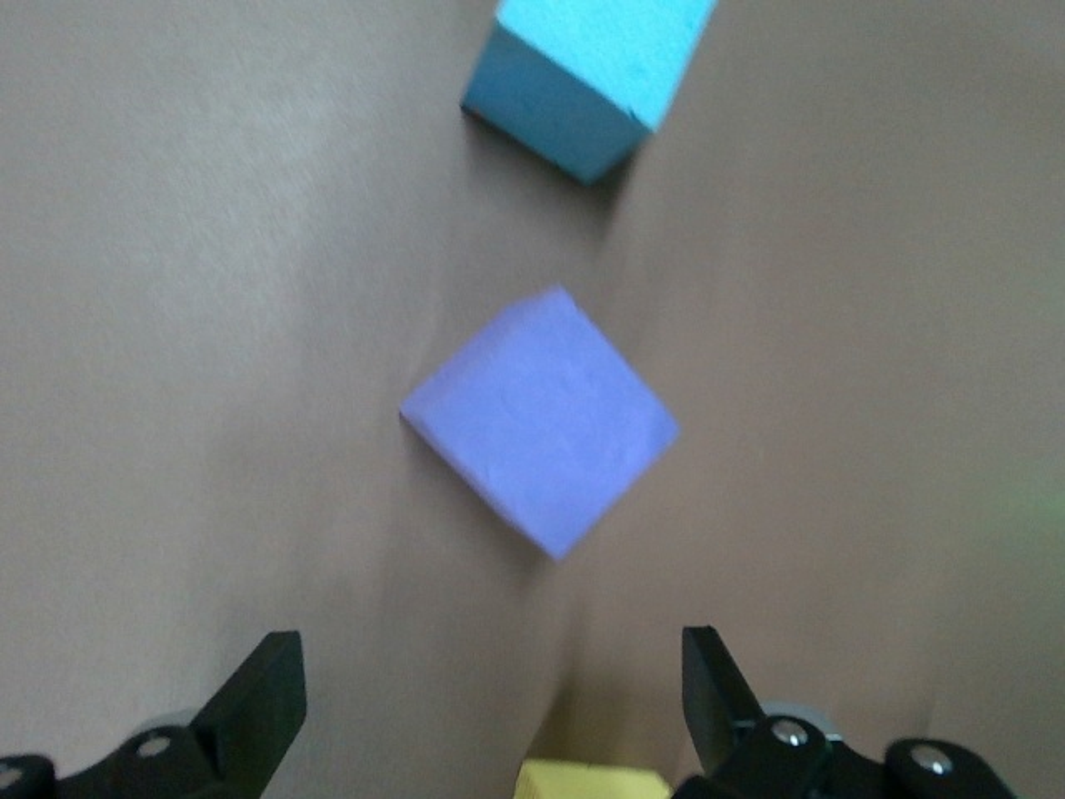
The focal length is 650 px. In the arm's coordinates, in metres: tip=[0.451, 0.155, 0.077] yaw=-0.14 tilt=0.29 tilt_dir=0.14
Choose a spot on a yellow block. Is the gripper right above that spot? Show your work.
Yellow block: pixel (549, 774)
Spot straight below the gripper: (445, 551)
Error right in the picture ≈ 0.037 m
Error up in the picture ≈ -0.091 m
Picture right, in the arm's axes = (cos(yaw), sin(yaw)) = (cos(-0.14), sin(-0.14)) = (0.990, -0.140)
Picture up, in the arm's axes = (-sin(yaw), cos(yaw)) = (0.140, 0.990)
Move = error right * picture right + error up * picture up = 0.037 * (0.990, -0.140) + (-0.091) * (0.140, 0.990) = (0.024, -0.095) m
Target = tip + move = (0.451, 0.155) + (0.024, -0.095) = (0.475, 0.060) m
Distance to move = sqrt(0.024^2 + (-0.095)^2) = 0.098 m
Lined up (within 0.02 m)? 0.098 >= 0.02, so no
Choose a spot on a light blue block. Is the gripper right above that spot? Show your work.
Light blue block: pixel (534, 411)
Spot straight below the gripper: (445, 551)
Error right in the picture ≈ 0.019 m
Error up in the picture ≈ 0.055 m
Picture right, in the arm's axes = (cos(yaw), sin(yaw)) = (cos(-0.14), sin(-0.14)) = (0.990, -0.140)
Picture up, in the arm's axes = (-sin(yaw), cos(yaw)) = (0.140, 0.990)
Move = error right * picture right + error up * picture up = 0.019 * (0.990, -0.140) + 0.055 * (0.140, 0.990) = (0.027, 0.052) m
Target = tip + move = (0.451, 0.155) + (0.027, 0.052) = (0.478, 0.207) m
Distance to move = sqrt(0.027^2 + 0.052^2) = 0.059 m
Lined up (within 0.02 m)? 0.059 >= 0.02, so no
